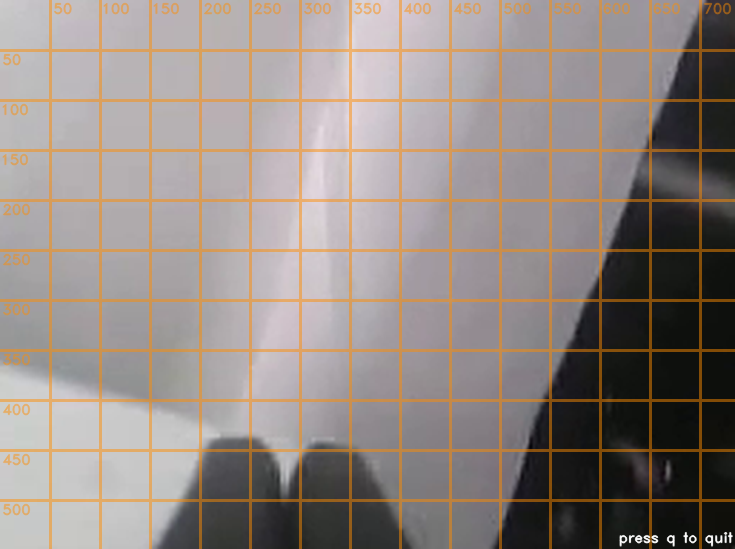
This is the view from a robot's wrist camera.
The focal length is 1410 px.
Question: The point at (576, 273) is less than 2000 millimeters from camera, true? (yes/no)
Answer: Yes.

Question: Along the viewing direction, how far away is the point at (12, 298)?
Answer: 784 millimeters.

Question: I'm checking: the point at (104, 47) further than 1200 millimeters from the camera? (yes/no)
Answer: No.

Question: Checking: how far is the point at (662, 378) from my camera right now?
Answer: 1241 millimeters.

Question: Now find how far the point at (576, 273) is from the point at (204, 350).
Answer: 219 millimeters.

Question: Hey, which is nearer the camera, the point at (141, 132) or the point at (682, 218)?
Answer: The point at (141, 132).

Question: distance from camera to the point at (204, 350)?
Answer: 808 millimeters.

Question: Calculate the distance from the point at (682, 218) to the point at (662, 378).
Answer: 146 millimeters.

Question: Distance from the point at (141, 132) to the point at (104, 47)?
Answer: 52 millimeters.

